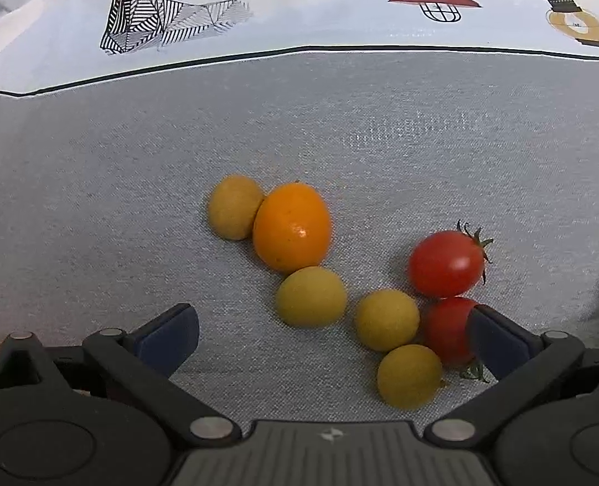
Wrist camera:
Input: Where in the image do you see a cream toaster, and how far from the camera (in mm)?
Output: I can't find the cream toaster in this picture.
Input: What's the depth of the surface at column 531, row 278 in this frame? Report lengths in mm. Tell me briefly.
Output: Maybe 182 millimeters.
